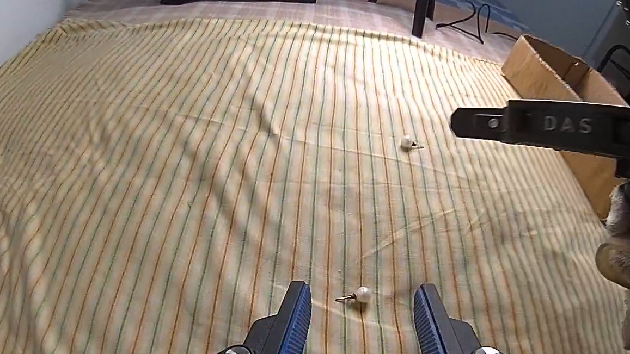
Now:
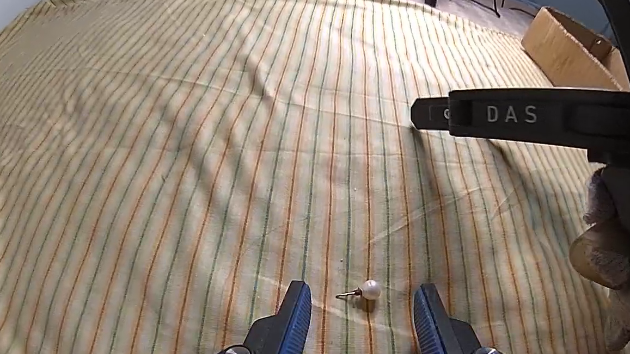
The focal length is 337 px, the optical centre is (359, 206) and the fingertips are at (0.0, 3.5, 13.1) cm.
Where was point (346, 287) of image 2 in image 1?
[343, 293]
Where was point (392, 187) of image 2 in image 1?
[380, 212]
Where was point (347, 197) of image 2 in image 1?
[342, 220]
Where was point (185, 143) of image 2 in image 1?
[206, 175]
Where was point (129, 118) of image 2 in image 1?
[154, 151]
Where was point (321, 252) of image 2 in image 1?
[323, 265]
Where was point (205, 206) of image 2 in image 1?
[227, 228]
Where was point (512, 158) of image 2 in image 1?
[485, 182]
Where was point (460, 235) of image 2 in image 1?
[436, 249]
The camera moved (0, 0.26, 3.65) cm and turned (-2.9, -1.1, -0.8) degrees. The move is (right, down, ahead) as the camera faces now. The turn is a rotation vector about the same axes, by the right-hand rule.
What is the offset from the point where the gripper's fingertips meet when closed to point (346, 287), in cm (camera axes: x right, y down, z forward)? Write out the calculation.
Match in image 1: (343, 293)
Lens distortion: too large to triangulate
Estimated depth ~ 13.4 cm
Right of the camera = (x - centre x) * depth / focal length = (346 - 359) * 13.4 / 337 = -0.5 cm
Down from the camera = (y - centre y) * depth / focal length = (287 - 206) * 13.4 / 337 = 3.2 cm
From the fingertips = (right, down, depth) - fingertips = (-0.5, 3.2, 13.4) - (0.0, 3.5, 13.1) = (-0.5, -0.3, 0.3) cm
Between the fingers? yes
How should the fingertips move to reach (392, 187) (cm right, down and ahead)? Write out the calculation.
Match in image 1: (380, 212)
Lens distortion: small
With the camera's turn undone = (380, 212) rotated by (2.9, 1.1, 0.8) degrees = (387, 195)
Parallax in y = 195 - 187 = 8 px, too small to triangulate
Estimated depth ~ 16.9 cm
Right of the camera = (x - centre x) * depth / focal length = (392 - 359) * 16.9 / 337 = 1.7 cm
Down from the camera = (y - centre y) * depth / focal length = (187 - 206) * 16.9 / 337 = -1.0 cm
From the fingertips = (right, down, depth) - fingertips = (1.7, -1.0, 16.9) - (0.0, 3.5, 13.1) = (1.7, -4.5, 3.8) cm
Between the fingers? no
